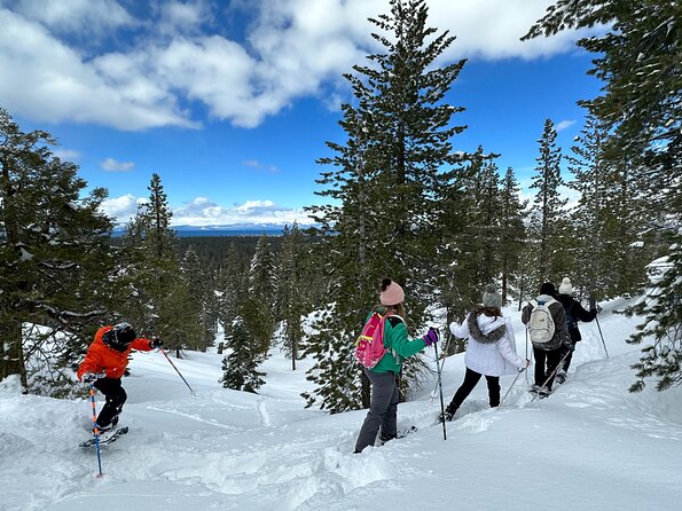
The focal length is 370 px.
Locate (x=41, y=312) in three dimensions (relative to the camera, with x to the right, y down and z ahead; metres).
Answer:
(-8.01, 1.52, 9.53)

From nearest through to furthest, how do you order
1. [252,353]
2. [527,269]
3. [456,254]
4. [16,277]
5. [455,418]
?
[455,418] → [16,277] → [456,254] → [252,353] → [527,269]

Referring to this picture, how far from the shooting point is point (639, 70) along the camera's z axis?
686cm

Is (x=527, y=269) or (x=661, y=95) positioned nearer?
(x=661, y=95)

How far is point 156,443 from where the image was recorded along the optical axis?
5.89m

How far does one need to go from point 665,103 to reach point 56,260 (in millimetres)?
15028

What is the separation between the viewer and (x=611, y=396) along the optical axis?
6.55 meters

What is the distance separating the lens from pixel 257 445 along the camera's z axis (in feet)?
19.5

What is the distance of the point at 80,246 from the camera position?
34.1 ft

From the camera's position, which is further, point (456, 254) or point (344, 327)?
point (456, 254)

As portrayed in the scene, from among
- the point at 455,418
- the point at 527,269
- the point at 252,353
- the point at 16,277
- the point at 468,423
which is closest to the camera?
the point at 468,423

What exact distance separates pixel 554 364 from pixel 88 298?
38.7 ft

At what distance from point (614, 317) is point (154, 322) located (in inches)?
1014

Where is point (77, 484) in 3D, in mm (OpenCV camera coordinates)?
(-3280, 2843, 4444)

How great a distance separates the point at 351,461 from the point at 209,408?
26.7ft

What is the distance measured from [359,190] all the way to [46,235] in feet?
29.5

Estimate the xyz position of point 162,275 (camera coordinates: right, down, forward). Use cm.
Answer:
(-617, 69, 1242)

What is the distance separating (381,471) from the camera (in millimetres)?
3861

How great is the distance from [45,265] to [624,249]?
2906cm

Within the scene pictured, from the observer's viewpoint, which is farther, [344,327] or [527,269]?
[527,269]

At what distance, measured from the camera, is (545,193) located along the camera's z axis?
32.2m

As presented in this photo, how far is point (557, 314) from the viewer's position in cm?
723

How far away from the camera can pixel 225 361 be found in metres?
25.1
